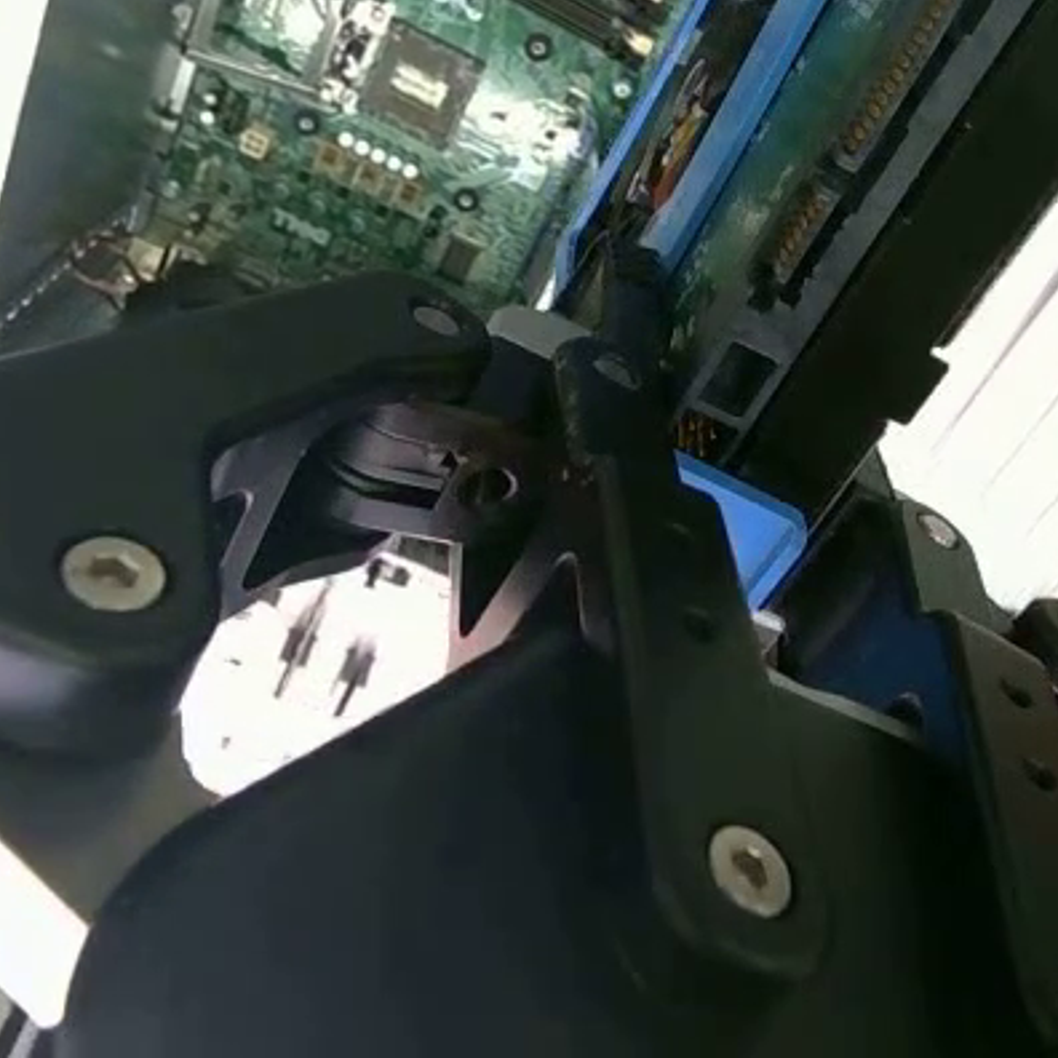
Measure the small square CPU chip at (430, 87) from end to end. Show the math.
True span ~ 4.0 cm
Edges: (378, 62), (467, 106)
Apparent span = sqrt((467 - 378)**2 + (106 - 62)**2) = 99 px
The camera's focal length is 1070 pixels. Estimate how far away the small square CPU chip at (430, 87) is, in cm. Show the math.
Depth = focal length * true span / apparent span = 1070 * 4.0 / 99 = 43.2 cm
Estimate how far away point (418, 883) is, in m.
0.062
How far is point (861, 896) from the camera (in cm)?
7.4
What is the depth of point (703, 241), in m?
0.142
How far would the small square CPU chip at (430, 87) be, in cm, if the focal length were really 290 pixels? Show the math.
Depth = focal length * true span / apparent span = 290 * 4.0 / 99 = 11.7 cm
